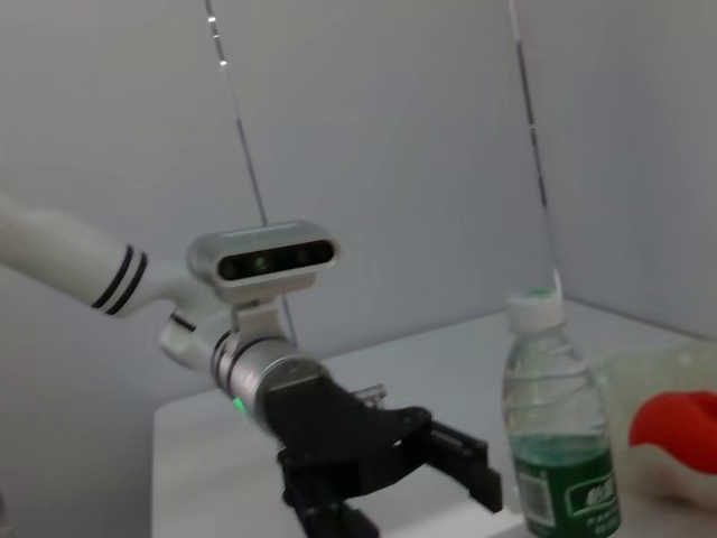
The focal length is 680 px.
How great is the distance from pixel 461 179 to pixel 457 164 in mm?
22

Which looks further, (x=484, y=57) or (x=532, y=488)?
(x=484, y=57)

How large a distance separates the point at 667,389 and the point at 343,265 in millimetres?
472

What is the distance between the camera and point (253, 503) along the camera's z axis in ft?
1.910

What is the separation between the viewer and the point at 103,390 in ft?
2.906

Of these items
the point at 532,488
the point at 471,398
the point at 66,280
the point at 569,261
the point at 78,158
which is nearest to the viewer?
the point at 532,488

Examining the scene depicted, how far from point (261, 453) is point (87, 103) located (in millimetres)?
472

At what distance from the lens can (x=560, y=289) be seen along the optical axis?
1005 mm

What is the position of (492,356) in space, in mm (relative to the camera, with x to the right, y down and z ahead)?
(152, 104, 819)

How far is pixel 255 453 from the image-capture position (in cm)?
68.1

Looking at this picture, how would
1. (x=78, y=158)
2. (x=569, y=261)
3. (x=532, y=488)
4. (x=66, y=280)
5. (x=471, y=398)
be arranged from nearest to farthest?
(x=532, y=488), (x=66, y=280), (x=471, y=398), (x=78, y=158), (x=569, y=261)

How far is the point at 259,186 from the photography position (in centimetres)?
89.2

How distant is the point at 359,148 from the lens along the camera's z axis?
2.996 feet

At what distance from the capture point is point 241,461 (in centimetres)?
67.0

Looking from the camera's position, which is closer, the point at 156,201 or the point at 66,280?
the point at 66,280

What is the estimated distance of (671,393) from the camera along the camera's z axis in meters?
0.492

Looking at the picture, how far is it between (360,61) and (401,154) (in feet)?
0.437

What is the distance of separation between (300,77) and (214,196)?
19.0 centimetres

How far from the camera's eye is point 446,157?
94.3cm

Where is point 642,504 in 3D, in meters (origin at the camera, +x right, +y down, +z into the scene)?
(0.193, 0.164, 0.478)

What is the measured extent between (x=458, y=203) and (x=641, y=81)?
0.298 meters

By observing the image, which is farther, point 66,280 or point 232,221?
point 232,221

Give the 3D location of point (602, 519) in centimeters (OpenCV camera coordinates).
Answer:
(13.7, 14.5, 39.9)
